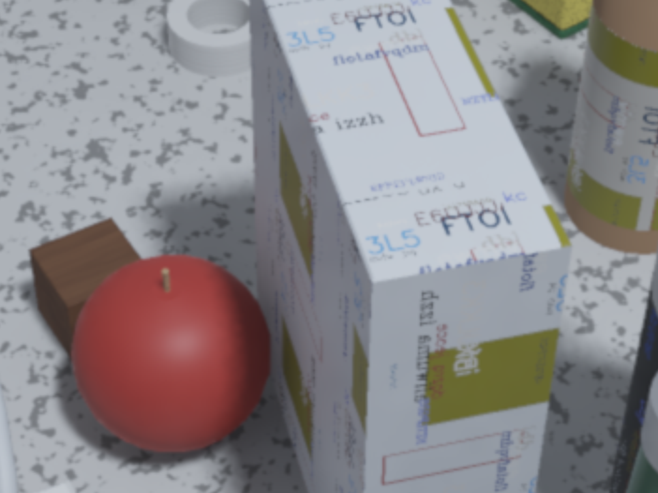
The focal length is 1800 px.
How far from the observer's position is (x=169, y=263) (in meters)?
0.697

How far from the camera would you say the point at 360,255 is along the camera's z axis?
0.525 metres

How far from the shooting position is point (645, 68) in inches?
28.72

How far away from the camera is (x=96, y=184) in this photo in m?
0.831

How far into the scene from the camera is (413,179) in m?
0.546

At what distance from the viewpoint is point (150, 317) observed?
676 millimetres

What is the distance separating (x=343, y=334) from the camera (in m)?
0.573

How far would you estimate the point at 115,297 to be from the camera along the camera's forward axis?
687 mm

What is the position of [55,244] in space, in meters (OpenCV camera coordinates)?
(-0.114, -0.001, 0.749)

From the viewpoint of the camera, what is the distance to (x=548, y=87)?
882 millimetres
